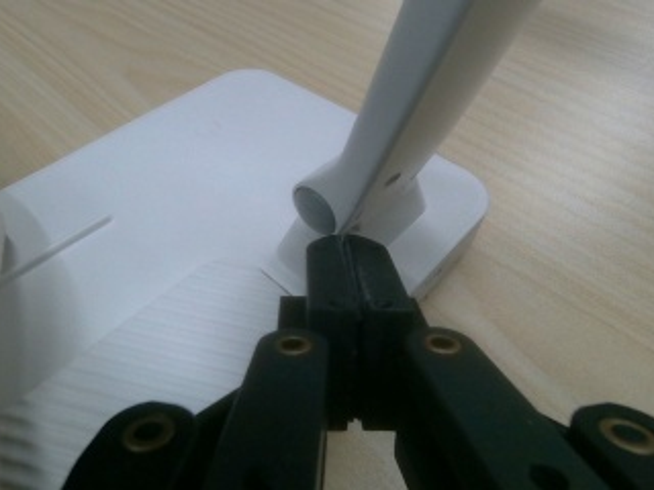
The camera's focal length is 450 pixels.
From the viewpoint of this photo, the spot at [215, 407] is 2.5 inches away.
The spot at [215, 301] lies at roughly 4.4 inches from the camera.
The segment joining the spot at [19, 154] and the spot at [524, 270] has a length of 7.6 inches.
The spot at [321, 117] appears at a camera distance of 6.6 inches.
